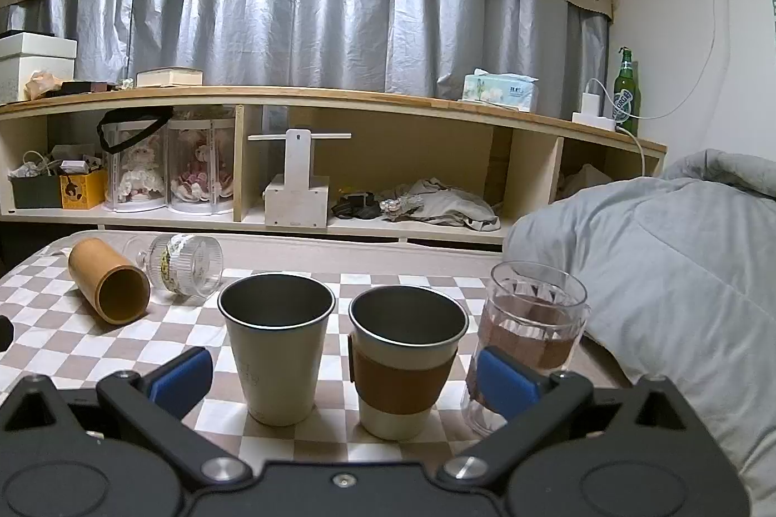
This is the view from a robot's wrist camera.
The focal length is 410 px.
(1) At what distance from the camera does the steel cup near (275, 346) appear? Use a full sentence.
Solution: The distance between the lens and the steel cup near (275, 346) is 260 mm.
(2) How long is the steel cup near (275, 346) physically? Use a full sentence.
Solution: The true length of the steel cup near (275, 346), not its pixel size, is 116 mm.
(3) Can you estimate how far the grey duvet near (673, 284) is from the sleeved cup near (406, 362)? Use a full sentence.
Solution: distance from the sleeved cup near (406, 362) to the grey duvet is roughly 422 mm
(4) Which is nearer to the camera, would you say: the sleeved cup near (406, 362) or the grey duvet? Use a full sentence.
Solution: Out of the sleeved cup near (406, 362) and the grey duvet, closest to the camera is the sleeved cup.
